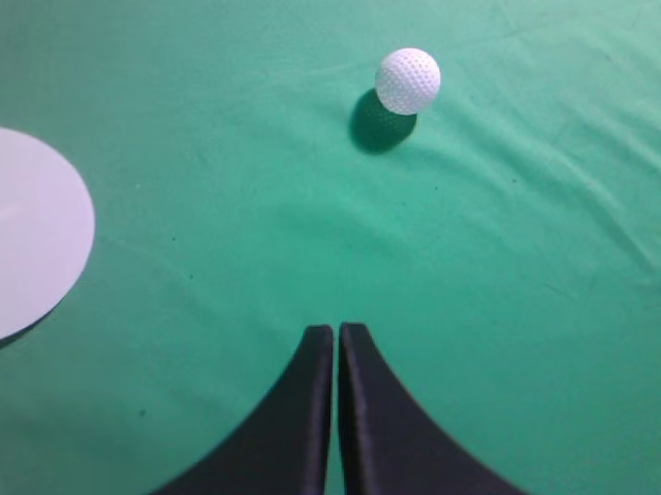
vertical fingertip jog to the ball near [408, 79] in wrist frame: Up by 48 mm
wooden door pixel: Wooden door not visible
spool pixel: No spool in view
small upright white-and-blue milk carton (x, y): Small upright white-and-blue milk carton not visible
